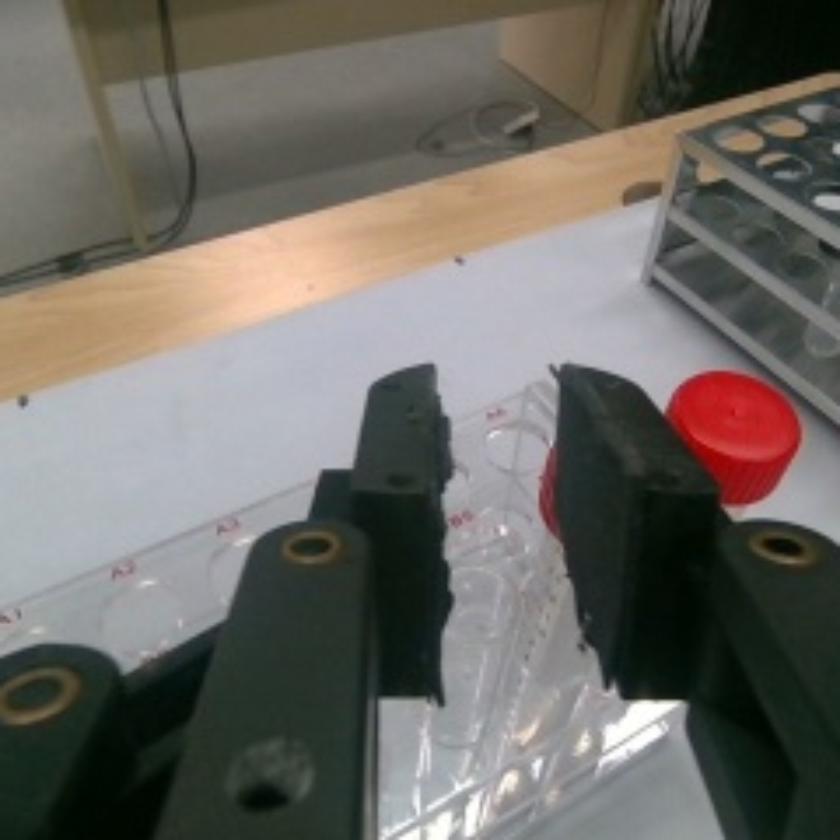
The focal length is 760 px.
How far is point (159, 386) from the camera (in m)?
0.305
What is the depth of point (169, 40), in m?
1.266
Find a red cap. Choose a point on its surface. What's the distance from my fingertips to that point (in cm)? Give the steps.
Where the fingertips would meet: pixel (487, 433), depth ≈ 11.2 cm
Red cap: pixel (733, 414), depth ≈ 12.1 cm
Ahead = object depth − fingertip depth = 12.1 − 11.2 = 0.9 cm
Right of the fingertips ≈ 4.0 cm
Down from the fingertips ≈ -0.3 cm
Straight-line distance = √(ahead² + right² + down²) = √(0.9² + 4.0² + (-0.3)²) = 4.1 cm
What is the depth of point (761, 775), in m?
0.068
